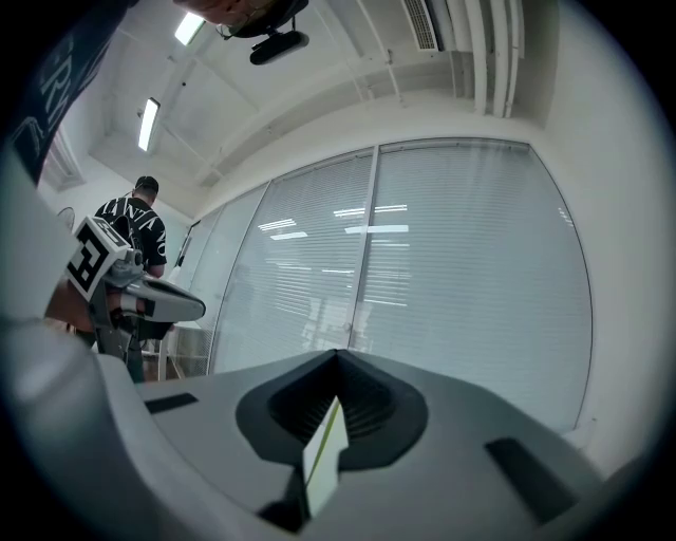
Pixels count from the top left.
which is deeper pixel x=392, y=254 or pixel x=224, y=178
Pixel x=224, y=178
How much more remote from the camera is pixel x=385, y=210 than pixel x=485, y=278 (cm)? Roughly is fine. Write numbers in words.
Twenty-nine centimetres
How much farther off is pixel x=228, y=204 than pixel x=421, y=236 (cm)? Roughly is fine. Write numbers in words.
One hundred twenty-three centimetres
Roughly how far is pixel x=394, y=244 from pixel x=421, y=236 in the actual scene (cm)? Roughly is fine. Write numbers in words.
Thirteen centimetres
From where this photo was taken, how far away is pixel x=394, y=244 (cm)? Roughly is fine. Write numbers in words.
Sixty-eight centimetres
